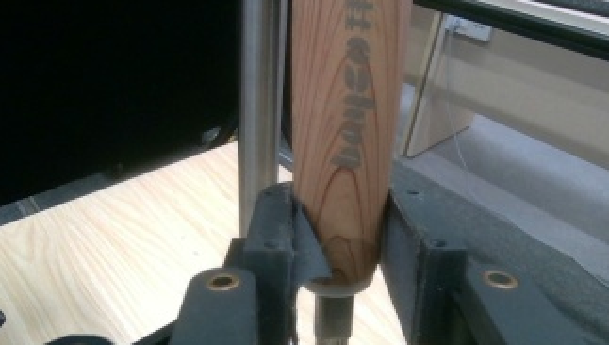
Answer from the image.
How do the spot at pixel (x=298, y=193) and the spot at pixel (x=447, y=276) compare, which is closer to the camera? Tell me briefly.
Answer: The spot at pixel (x=447, y=276) is the nearer one.
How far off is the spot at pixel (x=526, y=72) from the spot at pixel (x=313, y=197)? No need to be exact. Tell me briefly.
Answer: Somewhere around 154 cm.
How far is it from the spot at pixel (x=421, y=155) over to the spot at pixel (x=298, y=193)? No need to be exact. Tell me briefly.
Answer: My estimate is 194 cm.
